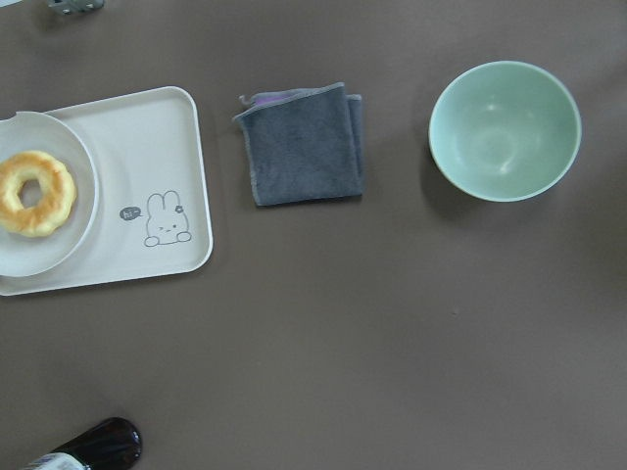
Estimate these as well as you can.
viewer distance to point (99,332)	0.548 m
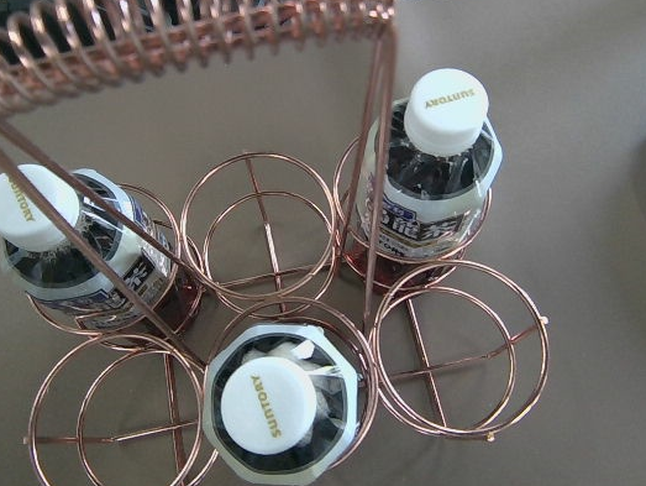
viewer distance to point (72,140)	0.465 m
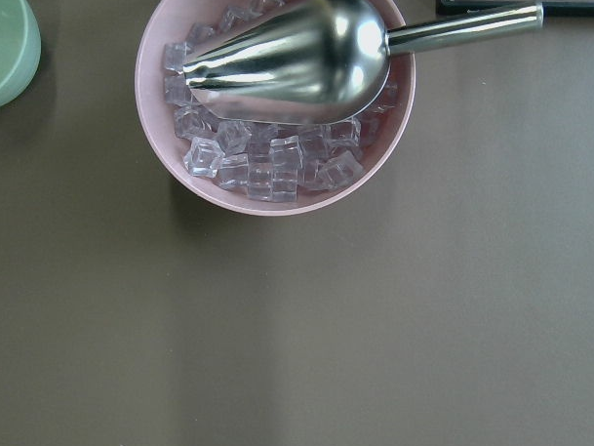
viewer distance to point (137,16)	0.425 m
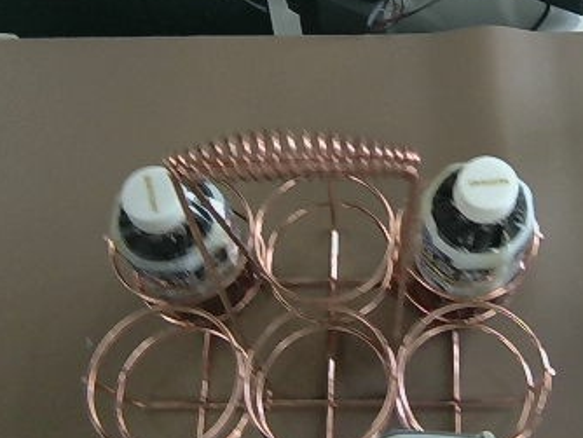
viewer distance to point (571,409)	0.562 m
